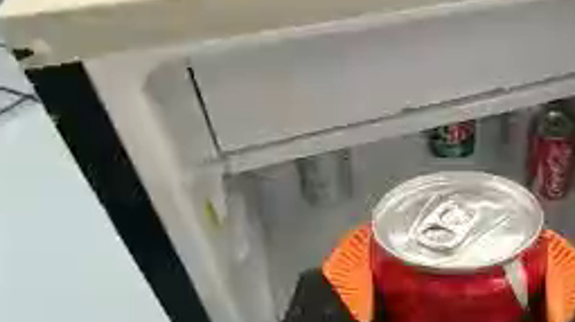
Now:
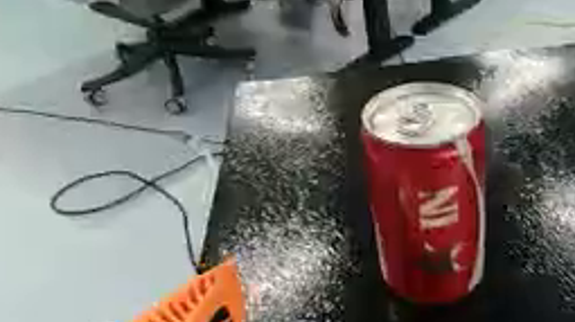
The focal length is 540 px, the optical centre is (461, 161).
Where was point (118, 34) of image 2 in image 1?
out of view
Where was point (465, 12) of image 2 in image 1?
out of view
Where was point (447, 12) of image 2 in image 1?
out of view
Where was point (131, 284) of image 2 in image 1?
[19, 190]
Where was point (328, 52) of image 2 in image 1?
out of view
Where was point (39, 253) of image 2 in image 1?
out of view
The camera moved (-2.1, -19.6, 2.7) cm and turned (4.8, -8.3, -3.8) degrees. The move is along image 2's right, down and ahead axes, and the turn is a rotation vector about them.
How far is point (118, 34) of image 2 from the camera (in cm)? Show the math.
Match in image 1: out of view, so can't triangulate
Depth ≈ 262.5 cm
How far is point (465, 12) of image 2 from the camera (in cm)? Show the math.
Match in image 1: out of view, so can't triangulate
Depth ≈ 286.2 cm
